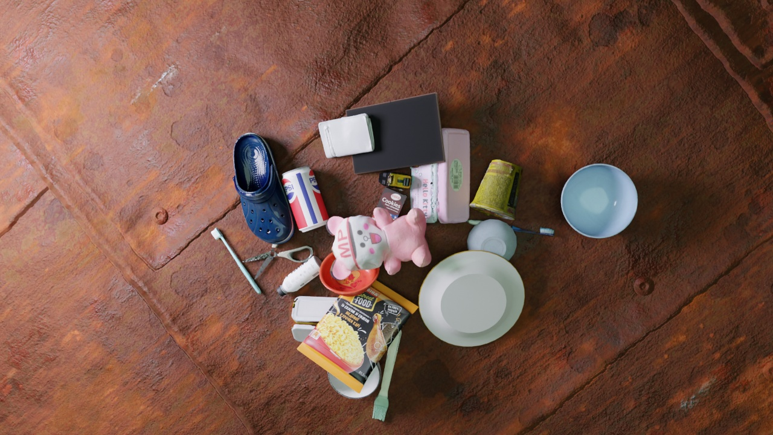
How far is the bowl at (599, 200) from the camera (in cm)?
114.7
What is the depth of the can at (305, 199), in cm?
120.3
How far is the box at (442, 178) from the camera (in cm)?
119.1
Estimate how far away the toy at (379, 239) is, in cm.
115.6
